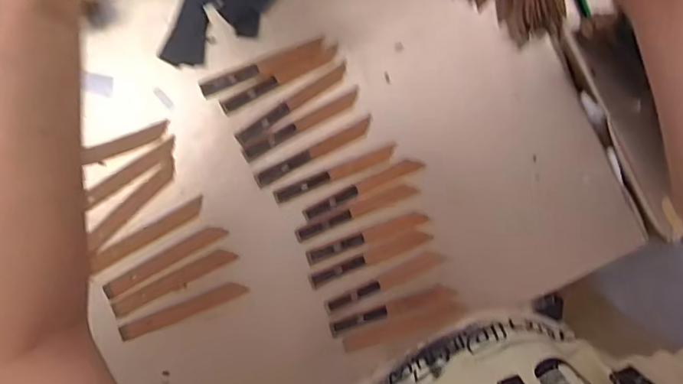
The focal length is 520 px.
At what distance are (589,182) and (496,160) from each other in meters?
0.096

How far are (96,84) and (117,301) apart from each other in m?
0.205

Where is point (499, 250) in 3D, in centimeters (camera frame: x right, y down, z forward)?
(15.7, 5.8, 51.5)

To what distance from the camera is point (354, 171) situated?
506 mm

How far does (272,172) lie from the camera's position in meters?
0.500

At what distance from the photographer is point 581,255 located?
516 millimetres

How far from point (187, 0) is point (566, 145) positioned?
397 mm

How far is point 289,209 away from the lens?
50.1 centimetres

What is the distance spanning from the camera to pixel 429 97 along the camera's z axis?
1.689 feet

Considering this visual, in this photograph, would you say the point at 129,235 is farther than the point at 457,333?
Yes

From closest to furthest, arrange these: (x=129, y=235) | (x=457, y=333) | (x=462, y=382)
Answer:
(x=462, y=382), (x=457, y=333), (x=129, y=235)

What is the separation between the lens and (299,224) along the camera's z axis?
50.1cm

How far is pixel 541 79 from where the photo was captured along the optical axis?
20.45 inches

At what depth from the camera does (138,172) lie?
492 millimetres

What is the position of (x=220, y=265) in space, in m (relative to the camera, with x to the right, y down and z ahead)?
(-0.116, 0.071, 0.502)

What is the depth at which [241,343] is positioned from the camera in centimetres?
50.3

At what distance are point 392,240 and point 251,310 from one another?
0.153 meters

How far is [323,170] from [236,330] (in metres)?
0.176

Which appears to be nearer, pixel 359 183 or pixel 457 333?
pixel 457 333

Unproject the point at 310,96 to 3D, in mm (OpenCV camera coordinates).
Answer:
(-30, -93, 503)

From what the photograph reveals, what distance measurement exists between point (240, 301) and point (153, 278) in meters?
0.085

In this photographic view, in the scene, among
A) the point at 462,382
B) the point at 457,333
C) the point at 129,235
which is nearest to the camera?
the point at 462,382

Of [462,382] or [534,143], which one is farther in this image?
[534,143]
